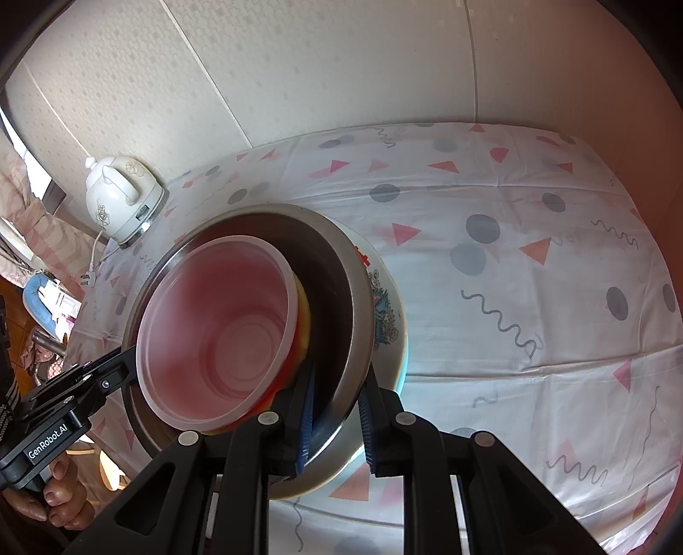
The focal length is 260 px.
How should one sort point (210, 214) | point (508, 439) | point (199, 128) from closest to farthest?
point (508, 439), point (210, 214), point (199, 128)

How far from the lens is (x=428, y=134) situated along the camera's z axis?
0.280 metres

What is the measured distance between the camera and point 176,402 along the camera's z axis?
12.7cm

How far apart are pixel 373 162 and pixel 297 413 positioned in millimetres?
283

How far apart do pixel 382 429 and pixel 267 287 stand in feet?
0.360

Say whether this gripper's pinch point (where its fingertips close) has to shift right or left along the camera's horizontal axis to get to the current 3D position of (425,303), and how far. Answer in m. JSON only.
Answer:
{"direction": "right", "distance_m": 0.063}

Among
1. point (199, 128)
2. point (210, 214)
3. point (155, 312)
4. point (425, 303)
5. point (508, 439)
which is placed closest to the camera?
point (508, 439)

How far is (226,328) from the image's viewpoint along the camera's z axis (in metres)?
0.177

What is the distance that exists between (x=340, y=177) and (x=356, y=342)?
229mm

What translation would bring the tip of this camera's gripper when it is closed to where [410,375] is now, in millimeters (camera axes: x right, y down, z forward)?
(48, 14, 34)

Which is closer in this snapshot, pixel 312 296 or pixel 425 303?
pixel 312 296

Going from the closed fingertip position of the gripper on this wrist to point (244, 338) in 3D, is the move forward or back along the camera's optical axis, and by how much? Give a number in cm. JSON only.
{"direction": "forward", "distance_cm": 4.2}

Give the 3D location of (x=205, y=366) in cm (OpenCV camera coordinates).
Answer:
(-9.0, 4.7, 16.2)

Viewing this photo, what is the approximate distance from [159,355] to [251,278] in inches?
3.20

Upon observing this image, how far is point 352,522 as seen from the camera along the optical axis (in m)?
0.125

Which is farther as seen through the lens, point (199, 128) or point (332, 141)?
point (199, 128)

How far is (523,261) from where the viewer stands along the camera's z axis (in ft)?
0.561

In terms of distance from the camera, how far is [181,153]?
0.401 m

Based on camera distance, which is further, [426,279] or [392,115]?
[392,115]

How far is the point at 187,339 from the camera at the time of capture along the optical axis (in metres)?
0.160

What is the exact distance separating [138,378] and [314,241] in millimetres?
135

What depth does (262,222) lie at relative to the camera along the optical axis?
0.521 feet

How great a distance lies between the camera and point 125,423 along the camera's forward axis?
8.15 inches

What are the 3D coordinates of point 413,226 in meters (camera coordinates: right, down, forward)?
(0.067, -0.063, 0.216)

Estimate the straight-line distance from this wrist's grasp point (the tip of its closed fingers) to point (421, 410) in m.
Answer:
0.067

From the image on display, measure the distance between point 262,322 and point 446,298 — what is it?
0.427 ft

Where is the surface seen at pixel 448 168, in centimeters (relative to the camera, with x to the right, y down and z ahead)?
(12.1, -14.0, 24.0)
